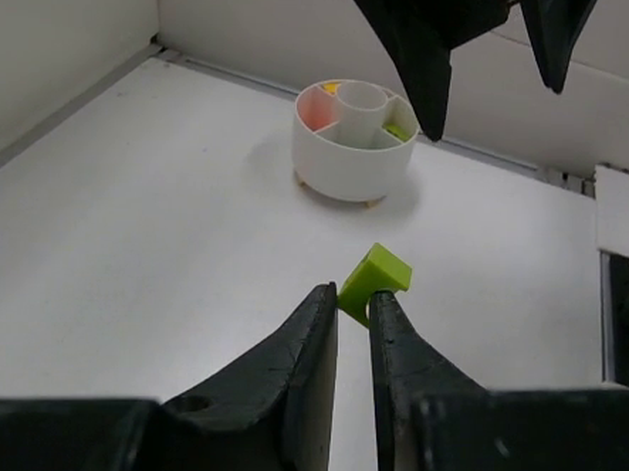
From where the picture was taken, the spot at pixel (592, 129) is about 78.1 cm away.
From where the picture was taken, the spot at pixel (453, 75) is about 80.9 cm away.
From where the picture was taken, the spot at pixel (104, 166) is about 68.4 cm away.
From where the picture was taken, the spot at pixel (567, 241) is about 68.3 cm away.
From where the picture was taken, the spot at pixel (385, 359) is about 9.3 cm away.
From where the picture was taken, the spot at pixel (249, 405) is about 7.5 cm away.
